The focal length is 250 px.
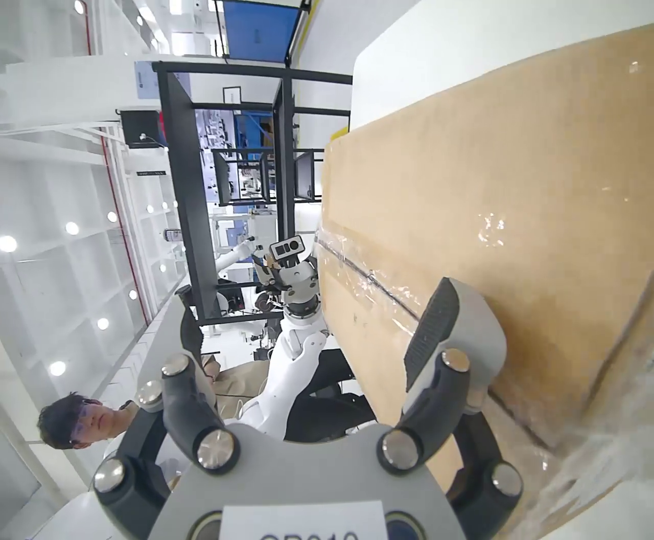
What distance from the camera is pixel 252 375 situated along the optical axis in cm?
92.8

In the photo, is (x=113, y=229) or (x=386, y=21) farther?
(x=113, y=229)

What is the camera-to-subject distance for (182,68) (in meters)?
0.58

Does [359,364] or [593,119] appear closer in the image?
[593,119]

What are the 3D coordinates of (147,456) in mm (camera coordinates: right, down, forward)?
(-50, 56, 63)

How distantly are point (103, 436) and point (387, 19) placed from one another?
244.3cm

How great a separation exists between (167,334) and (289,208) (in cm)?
74.2

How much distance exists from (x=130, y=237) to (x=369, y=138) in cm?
589.6

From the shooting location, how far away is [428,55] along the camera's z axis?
34.7 cm

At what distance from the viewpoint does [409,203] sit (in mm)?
148

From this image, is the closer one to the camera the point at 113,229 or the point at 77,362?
the point at 77,362

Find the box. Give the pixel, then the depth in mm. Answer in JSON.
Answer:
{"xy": [486, 195], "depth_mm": 103}

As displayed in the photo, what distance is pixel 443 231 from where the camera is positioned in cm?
12.6

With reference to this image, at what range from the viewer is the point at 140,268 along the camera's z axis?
189.00 inches

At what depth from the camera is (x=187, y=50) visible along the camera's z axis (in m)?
4.19

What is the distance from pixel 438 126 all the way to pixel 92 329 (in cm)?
554.9

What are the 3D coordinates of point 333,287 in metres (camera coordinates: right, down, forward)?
(0.009, 0.038, 0.316)

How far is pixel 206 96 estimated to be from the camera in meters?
2.80
